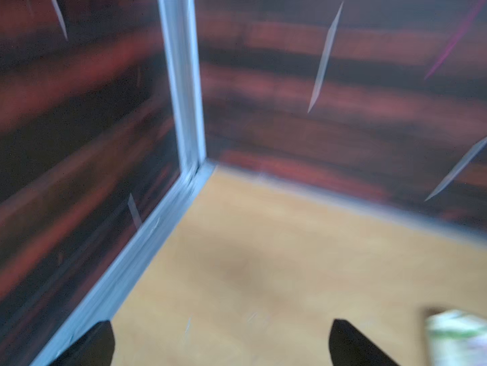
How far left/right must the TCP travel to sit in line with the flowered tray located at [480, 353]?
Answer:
313 mm right.
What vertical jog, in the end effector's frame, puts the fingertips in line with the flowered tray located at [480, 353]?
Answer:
181 mm down.
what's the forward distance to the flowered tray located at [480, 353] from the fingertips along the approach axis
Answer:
102 mm.
